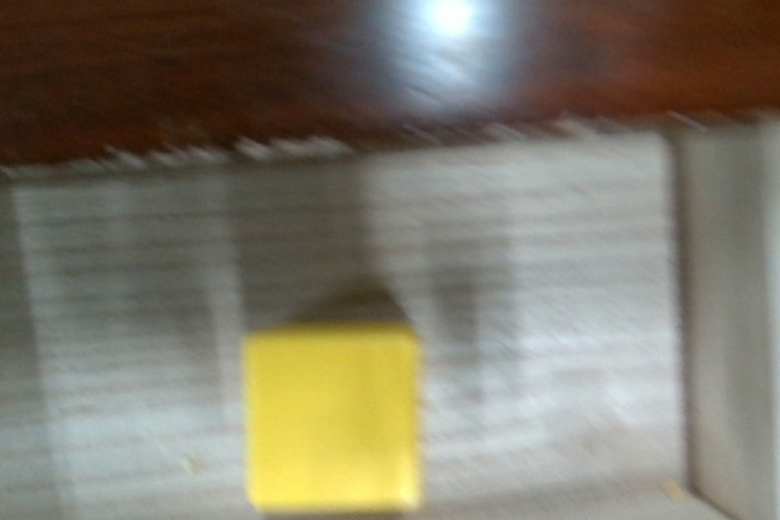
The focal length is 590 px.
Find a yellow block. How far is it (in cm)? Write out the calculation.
Location: (331, 389)
Endpoints: (248, 418), (417, 416)
Size in pixels = √((417 - 248)² + (418 - 416)²) = 169 px
Physical size ≈ 4.7 cm
Distance from the camera = focal length · physical size / size in pixels = 590 · 4.7 / 169 = 16.4 cm
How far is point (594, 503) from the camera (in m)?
0.224
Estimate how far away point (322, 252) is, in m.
0.210
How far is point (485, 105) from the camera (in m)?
0.123
